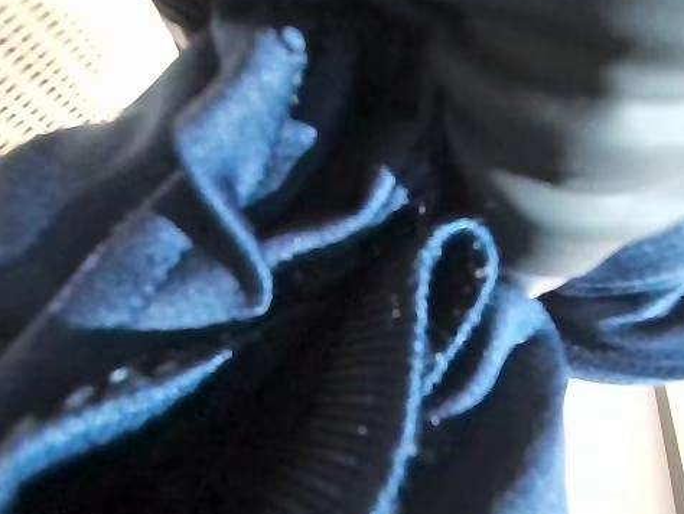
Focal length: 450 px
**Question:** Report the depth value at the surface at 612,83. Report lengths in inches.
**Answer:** about 2.3 inches

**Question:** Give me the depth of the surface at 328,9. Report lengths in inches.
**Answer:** about 2.7 inches

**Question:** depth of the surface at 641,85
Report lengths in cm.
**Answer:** about 5.7 centimetres

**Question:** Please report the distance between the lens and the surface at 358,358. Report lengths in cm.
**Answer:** about 6.8 centimetres

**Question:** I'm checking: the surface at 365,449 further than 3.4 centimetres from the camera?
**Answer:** yes

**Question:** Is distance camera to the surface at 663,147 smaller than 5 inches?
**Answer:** yes

